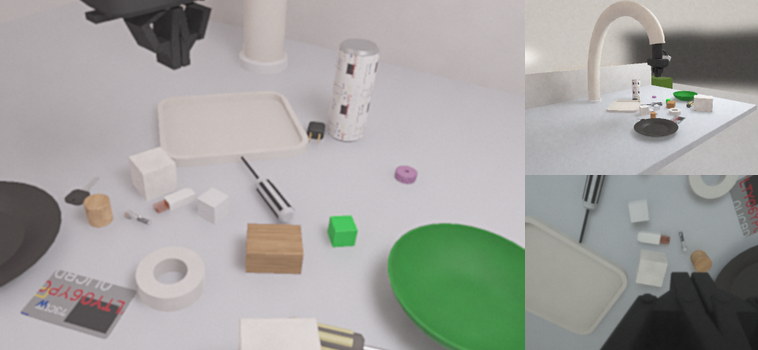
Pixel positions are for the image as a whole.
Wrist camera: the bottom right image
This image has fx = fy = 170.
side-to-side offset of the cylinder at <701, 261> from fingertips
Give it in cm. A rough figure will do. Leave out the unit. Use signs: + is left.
-6
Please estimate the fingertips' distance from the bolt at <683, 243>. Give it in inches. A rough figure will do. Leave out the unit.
7
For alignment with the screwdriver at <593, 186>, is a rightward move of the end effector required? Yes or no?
No.
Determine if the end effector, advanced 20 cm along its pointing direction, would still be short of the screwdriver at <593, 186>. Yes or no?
No.
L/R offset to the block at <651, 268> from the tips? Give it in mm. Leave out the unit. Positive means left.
11
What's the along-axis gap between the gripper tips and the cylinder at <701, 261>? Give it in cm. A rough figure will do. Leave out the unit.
16
